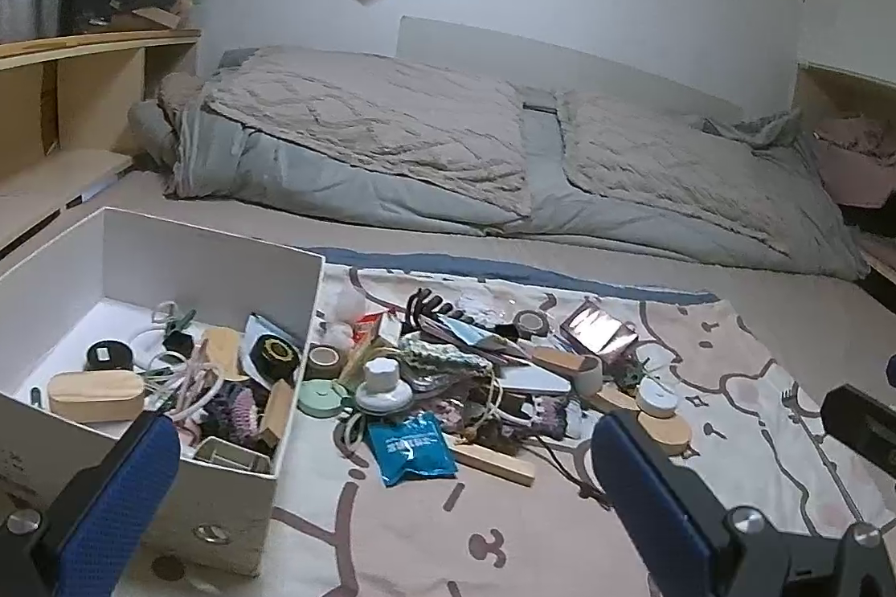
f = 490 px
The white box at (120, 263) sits 51.3 centimeters from the camera.
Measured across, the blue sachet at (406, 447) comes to 6.4 centimeters.
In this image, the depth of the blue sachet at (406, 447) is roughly 40.3 centimeters.
